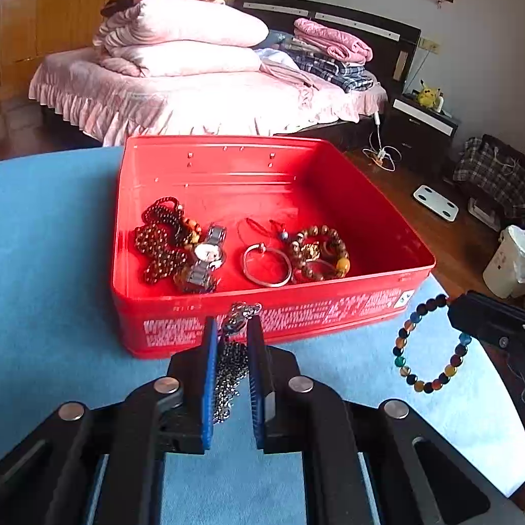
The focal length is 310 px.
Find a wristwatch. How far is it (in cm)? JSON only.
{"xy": [207, 255], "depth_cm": 26.8}
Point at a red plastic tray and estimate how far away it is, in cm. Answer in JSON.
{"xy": [227, 179], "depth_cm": 38.2}
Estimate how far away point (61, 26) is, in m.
2.20
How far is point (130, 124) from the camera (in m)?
0.96
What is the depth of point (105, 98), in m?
1.04
